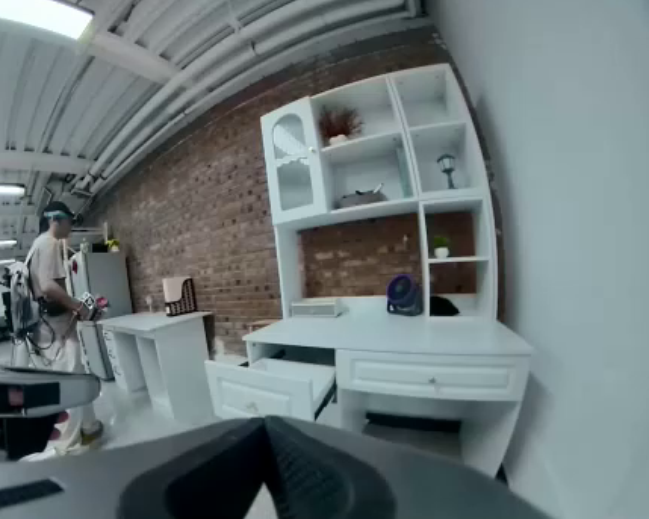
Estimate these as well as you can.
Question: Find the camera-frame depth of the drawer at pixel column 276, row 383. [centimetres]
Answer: 53.9 centimetres.

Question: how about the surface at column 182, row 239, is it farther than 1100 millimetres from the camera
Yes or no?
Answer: Yes.

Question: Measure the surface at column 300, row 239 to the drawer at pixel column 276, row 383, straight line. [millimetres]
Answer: 1046 millimetres.

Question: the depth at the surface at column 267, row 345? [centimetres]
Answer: 97.2 centimetres.

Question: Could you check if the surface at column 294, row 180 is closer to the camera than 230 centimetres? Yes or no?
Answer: Yes.

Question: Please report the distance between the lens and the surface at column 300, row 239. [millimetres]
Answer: 1479 millimetres.

